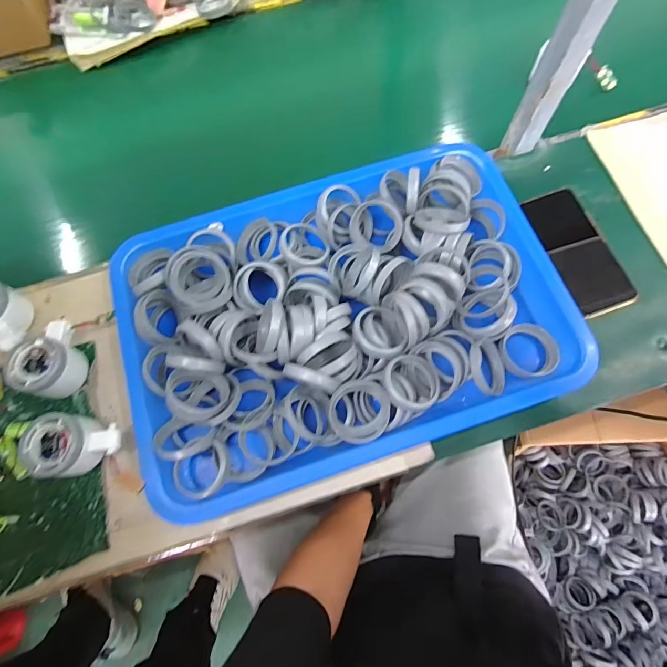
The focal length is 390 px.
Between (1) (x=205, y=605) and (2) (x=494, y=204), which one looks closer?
(2) (x=494, y=204)

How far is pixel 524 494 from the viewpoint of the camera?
2.869 feet

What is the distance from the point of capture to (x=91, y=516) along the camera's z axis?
404mm

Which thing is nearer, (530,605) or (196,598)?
(530,605)

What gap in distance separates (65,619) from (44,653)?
6.4 centimetres

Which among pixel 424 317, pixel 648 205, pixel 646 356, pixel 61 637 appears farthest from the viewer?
pixel 61 637

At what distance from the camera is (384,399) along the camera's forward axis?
394 millimetres

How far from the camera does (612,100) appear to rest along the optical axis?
112.9 cm

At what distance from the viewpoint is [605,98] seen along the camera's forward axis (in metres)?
1.122

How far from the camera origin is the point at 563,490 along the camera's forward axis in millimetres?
861

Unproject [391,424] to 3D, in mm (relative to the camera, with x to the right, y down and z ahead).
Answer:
(56, 89, 387)

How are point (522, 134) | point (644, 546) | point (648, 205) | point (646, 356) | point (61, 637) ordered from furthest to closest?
point (61, 637) → point (644, 546) → point (648, 205) → point (522, 134) → point (646, 356)

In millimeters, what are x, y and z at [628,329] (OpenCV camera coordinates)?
(343, -5, 458)

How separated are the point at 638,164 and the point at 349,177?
0.393m

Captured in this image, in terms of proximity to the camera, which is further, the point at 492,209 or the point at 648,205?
the point at 648,205

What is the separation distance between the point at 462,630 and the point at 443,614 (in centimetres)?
2.2

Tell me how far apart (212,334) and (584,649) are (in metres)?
0.931

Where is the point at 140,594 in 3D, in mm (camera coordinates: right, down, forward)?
(-522, 707, 1066)

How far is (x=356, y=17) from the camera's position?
2.447 ft

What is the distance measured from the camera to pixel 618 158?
1.778ft

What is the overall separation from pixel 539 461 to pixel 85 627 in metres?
1.115

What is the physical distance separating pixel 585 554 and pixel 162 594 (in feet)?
3.456

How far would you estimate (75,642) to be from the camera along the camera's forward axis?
90.5 cm
